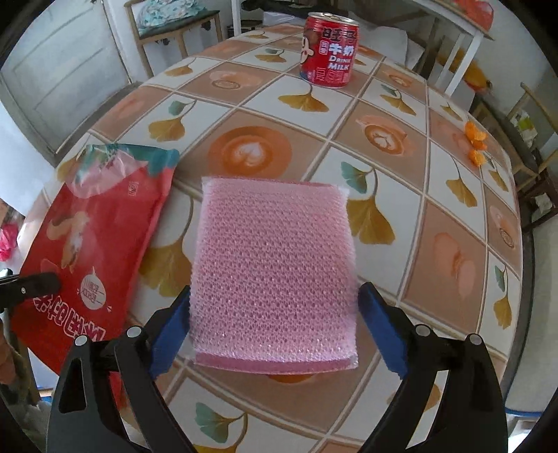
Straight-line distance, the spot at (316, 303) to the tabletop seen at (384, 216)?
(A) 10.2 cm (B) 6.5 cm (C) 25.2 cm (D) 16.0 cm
(A)
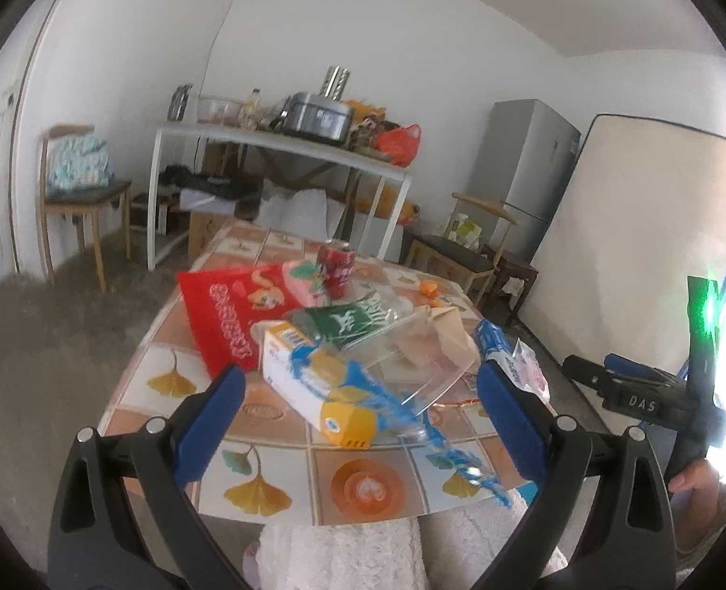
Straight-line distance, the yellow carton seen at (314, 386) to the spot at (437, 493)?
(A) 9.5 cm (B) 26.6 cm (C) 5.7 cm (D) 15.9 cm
(D)
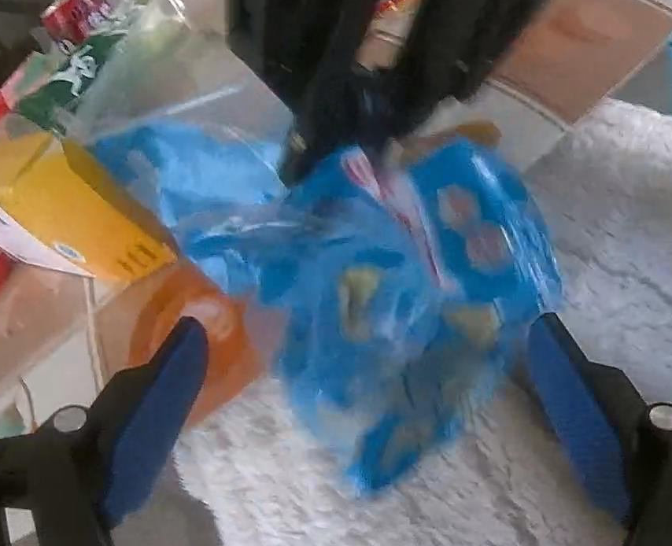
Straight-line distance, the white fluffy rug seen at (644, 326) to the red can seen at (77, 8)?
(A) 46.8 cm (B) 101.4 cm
(A)
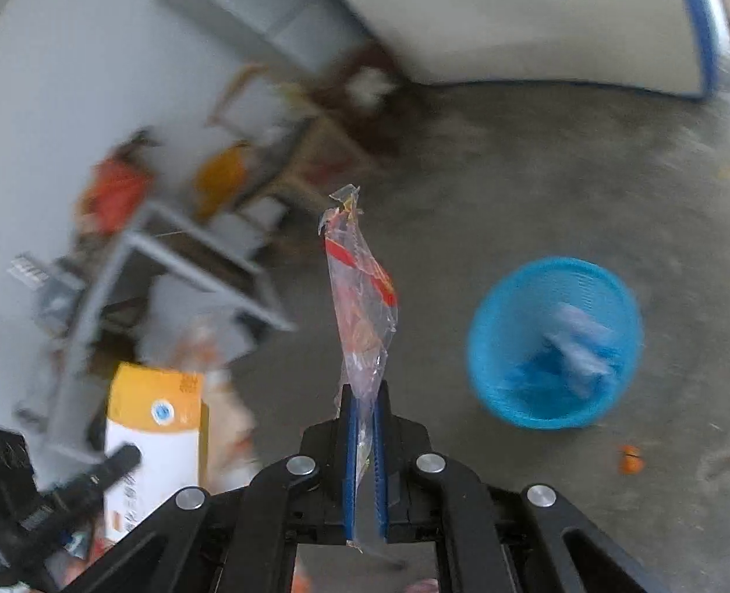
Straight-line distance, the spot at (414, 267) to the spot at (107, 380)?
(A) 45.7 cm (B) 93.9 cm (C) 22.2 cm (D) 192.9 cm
(D)
